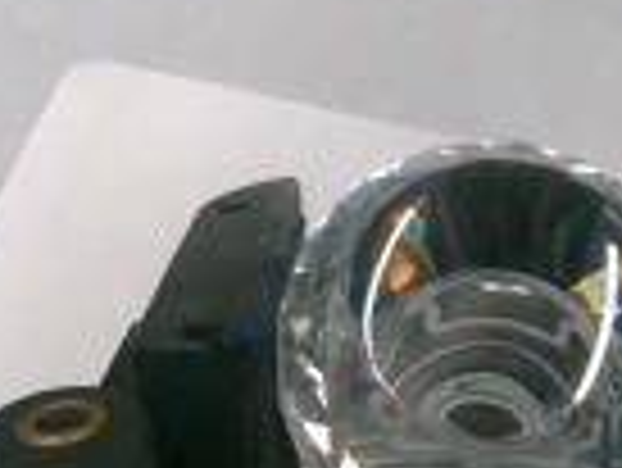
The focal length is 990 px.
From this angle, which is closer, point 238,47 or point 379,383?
point 379,383

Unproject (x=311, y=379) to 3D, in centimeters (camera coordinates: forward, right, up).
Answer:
(9.1, 0.0, -1.4)

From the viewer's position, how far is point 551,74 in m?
0.166

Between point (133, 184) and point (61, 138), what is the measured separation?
0.016 meters

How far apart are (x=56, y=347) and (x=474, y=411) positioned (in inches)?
2.97

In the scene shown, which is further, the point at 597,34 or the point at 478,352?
the point at 597,34

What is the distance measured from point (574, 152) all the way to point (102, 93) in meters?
0.079

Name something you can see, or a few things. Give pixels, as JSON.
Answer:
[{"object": "glass stamp", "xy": [492, 352]}]

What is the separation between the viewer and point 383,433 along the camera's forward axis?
0.293ft

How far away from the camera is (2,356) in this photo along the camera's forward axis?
0.147 meters

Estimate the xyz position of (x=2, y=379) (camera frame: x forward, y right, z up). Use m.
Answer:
(0.145, -0.044, -0.021)

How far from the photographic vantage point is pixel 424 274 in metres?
0.102

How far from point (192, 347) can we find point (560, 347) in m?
0.037

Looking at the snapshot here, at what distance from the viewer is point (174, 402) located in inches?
3.19

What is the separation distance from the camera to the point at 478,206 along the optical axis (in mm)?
103

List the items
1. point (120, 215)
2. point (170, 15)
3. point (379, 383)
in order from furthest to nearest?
point (170, 15)
point (120, 215)
point (379, 383)

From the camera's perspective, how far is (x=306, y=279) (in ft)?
0.319

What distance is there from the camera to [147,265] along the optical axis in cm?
15.3
